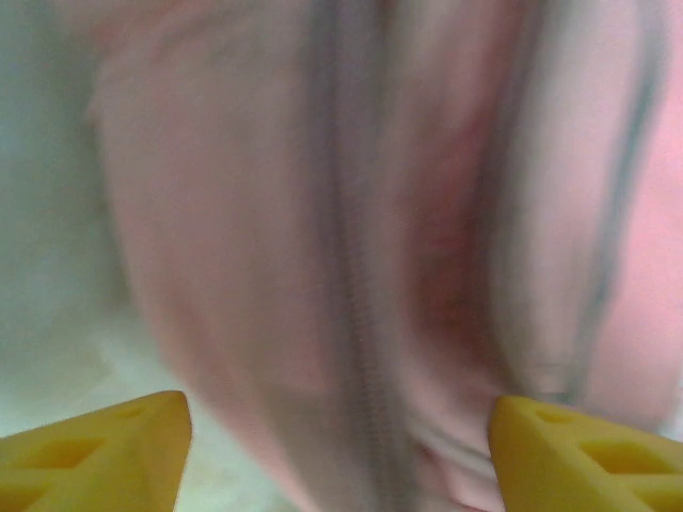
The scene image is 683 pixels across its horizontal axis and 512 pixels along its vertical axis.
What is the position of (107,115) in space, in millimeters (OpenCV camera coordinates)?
(-58, -37, 106)

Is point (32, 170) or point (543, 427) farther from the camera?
point (32, 170)

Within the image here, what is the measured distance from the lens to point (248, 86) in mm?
106

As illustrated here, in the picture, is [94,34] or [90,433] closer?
[90,433]

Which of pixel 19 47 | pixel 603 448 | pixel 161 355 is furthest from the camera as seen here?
pixel 161 355

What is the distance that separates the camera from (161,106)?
10.5cm

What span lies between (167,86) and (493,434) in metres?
0.113

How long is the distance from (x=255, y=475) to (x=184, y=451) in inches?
2.34

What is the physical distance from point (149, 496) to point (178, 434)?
14 millimetres

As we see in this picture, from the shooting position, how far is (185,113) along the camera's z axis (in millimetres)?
106

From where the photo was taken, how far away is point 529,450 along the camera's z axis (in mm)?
75

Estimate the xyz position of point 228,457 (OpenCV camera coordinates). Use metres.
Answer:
(-0.035, 0.065, 0.136)

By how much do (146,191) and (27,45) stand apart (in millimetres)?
41

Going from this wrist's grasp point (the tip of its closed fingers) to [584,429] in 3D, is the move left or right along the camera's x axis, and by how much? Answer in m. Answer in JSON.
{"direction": "right", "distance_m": 0.043}

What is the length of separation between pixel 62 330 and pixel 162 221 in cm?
3.7

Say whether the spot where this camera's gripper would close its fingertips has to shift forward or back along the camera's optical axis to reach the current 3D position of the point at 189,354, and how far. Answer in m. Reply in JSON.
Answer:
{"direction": "forward", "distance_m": 0.023}

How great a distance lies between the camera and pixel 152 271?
0.113 m

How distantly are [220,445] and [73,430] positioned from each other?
6.9 cm

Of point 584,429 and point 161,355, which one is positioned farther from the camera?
point 161,355

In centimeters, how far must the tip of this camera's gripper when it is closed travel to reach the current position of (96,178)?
8.4

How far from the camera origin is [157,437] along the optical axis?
0.080 m

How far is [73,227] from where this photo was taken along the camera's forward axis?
105 millimetres

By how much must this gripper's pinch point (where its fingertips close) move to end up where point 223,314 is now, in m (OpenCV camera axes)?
(-0.030, -0.020, 0.019)

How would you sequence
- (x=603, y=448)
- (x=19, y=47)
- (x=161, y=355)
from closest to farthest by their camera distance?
(x=603, y=448) → (x=19, y=47) → (x=161, y=355)

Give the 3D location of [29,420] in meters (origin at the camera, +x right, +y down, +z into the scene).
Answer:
(-0.077, 0.041, 0.104)

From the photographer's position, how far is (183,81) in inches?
4.09

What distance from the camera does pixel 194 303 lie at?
113mm
